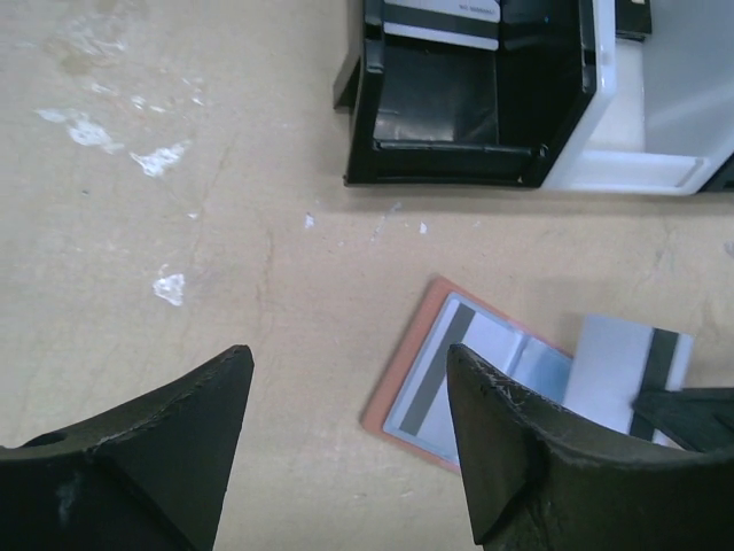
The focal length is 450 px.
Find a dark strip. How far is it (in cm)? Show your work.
Pixel: (431, 381)
Edges: (407, 432), (468, 306)
Size in pixels = √((468 - 407)² + (432 - 306)²) = 140 px
True size ≈ 8.7 cm
Depth = focal length · true size / size in pixels = 450 · 8.7 / 140 = 28.0 cm
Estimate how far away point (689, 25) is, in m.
0.289
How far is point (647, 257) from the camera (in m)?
0.326
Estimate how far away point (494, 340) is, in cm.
29.0
